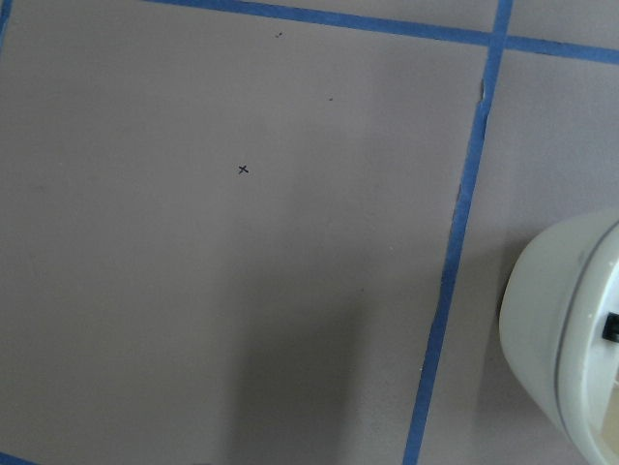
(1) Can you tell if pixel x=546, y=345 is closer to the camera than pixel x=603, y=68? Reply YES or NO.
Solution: YES
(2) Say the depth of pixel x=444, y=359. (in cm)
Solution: I'd estimate 32.4 cm.
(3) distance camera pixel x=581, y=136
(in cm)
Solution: I'd estimate 31.3 cm.
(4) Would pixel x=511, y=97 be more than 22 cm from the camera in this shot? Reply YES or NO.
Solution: YES
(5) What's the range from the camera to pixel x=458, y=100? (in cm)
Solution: Depth: 32.5 cm.
